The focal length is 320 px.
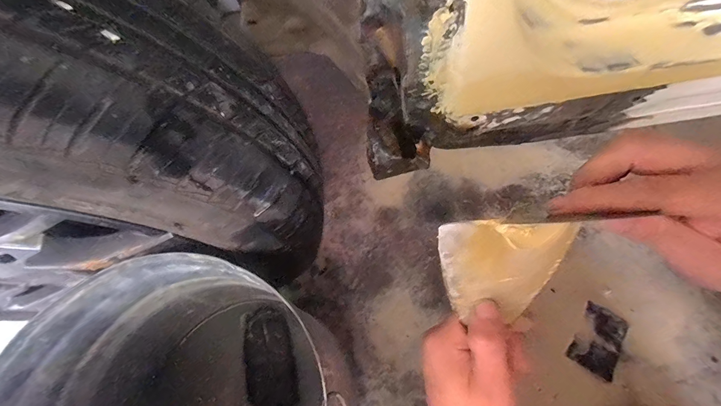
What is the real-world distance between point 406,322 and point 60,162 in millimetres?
514

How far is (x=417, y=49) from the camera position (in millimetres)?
243

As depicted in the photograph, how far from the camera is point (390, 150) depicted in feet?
1.057

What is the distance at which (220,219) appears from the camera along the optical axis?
23.2 centimetres

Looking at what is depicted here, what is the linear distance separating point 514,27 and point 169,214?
27.3cm

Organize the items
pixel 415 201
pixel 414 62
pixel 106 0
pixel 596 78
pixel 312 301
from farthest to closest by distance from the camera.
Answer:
pixel 415 201 > pixel 312 301 > pixel 596 78 > pixel 414 62 > pixel 106 0

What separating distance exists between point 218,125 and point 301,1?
303 mm

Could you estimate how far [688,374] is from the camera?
52.2 cm

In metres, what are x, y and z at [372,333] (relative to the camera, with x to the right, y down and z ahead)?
(0.021, 0.228, 0.558)

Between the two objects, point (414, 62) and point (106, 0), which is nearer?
point (106, 0)

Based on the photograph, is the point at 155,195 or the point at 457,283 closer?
the point at 155,195

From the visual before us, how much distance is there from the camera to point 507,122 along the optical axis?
1.062ft

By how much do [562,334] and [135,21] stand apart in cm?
68.7

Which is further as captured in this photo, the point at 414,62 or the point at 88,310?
the point at 88,310

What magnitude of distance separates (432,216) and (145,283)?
0.502 meters

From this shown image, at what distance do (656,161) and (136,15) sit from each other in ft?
1.009

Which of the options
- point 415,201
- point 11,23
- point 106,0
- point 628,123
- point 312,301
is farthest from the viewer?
point 415,201

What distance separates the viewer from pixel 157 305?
1.182 ft

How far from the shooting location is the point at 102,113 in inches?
6.28

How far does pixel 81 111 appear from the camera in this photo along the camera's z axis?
0.154 m

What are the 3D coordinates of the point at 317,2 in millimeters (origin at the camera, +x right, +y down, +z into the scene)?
(-54, -252, 403)

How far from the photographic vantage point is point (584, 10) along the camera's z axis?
0.278 meters

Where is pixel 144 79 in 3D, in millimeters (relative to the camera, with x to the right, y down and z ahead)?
(-119, -68, 177)
